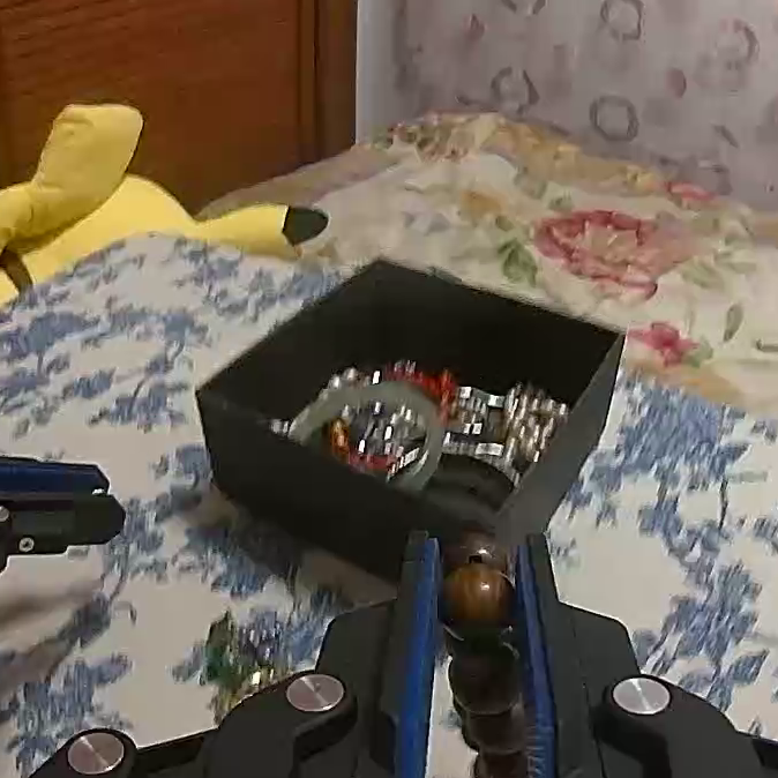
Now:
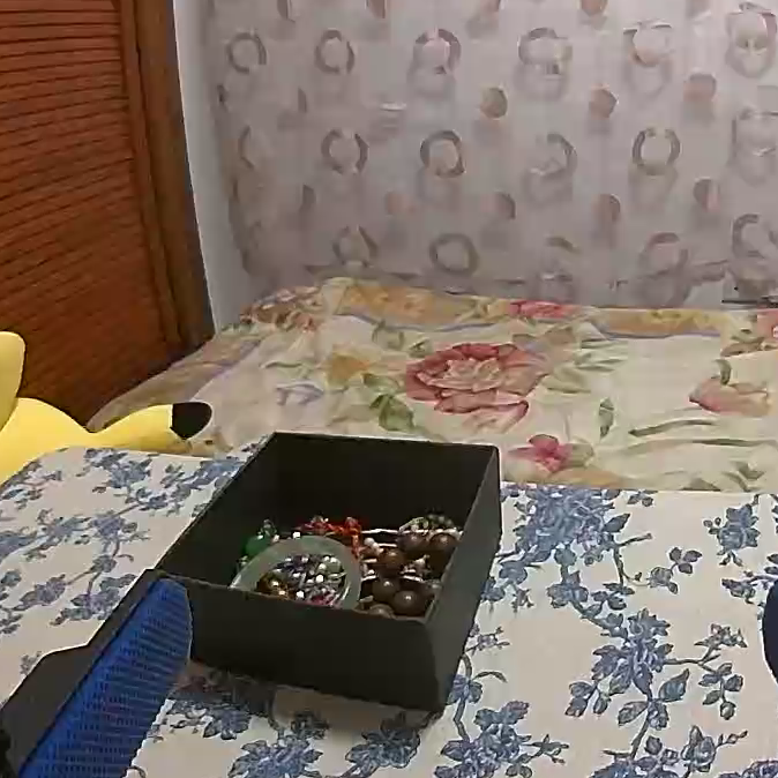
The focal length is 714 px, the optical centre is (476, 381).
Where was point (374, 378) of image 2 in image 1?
[506, 222]
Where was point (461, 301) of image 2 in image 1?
[611, 165]
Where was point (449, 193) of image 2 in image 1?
[621, 56]
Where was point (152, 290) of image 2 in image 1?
[295, 90]
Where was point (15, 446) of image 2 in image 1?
[111, 222]
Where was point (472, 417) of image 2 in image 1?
[598, 285]
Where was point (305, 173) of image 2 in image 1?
[477, 5]
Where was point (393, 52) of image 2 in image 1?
out of view
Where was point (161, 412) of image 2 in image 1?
[274, 213]
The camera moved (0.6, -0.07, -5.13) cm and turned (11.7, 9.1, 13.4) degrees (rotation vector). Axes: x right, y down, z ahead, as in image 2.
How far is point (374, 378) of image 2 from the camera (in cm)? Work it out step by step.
Match in image 1: (506, 222)
Lens distortion: small
With the camera's turn undone = (506, 222) rotated by (-11.7, -9.1, -13.4) degrees = (373, 379)
Parallax in x = 373 - 374 = -1 px, too small to triangulate
Depth ~ 125.4 cm
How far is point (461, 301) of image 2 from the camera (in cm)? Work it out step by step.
Match in image 1: (611, 165)
Lens distortion: too large to triangulate
Depth ~ 156.7 cm
